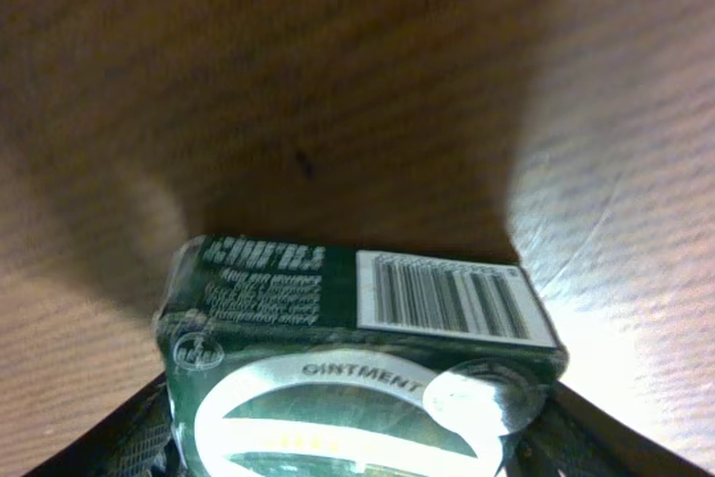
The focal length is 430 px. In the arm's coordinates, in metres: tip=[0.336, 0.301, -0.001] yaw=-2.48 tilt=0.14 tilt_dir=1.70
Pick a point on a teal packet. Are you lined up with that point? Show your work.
Teal packet: at (366, 362)
Going straight down, the gripper lands at: (335, 361)
Error right in the image ≈ 0.006 m
Error up in the image ≈ 0.029 m
Image right, in the arm's axes = (cos(yaw), sin(yaw)) = (cos(-2.48), sin(-2.48)) = (-0.789, -0.614)
Image up, in the arm's axes = (-sin(yaw), cos(yaw)) = (0.614, -0.789)
Move = error right × image right + error up × image up = 0.006 × (-0.789, -0.614) + 0.029 × (0.614, -0.789) = (0.013, -0.027) m
Target = tip + move = (0.336, 0.301) + (0.013, -0.027) = (0.349, 0.274) m
Length of the move = √(0.013² + (-0.027)²) = 0.030 m
Lined up (within 0.02 m)? 0.030 ≥ 0.02, so no
